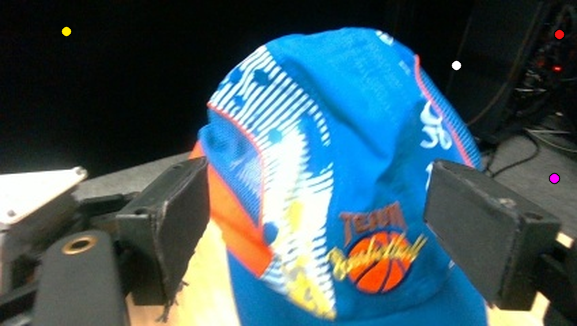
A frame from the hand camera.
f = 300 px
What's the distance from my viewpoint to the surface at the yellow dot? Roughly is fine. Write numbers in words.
Eighty-five centimetres
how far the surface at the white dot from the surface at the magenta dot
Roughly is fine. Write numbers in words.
Seventy centimetres
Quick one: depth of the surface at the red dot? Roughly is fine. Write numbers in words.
One hundred forty-four centimetres
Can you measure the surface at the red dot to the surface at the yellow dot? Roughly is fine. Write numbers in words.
Two hundred eight centimetres
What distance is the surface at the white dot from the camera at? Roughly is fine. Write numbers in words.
One hundred thirty centimetres
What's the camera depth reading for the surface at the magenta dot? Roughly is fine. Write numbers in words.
One hundred thirty-five centimetres
